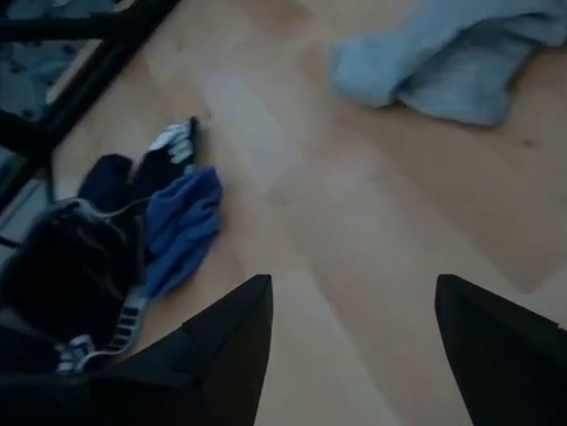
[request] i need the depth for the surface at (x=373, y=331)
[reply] About 228 mm
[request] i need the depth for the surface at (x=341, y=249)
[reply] About 262 mm
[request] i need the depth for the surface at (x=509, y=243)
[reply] About 202 mm
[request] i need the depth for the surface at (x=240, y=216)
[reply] About 330 mm
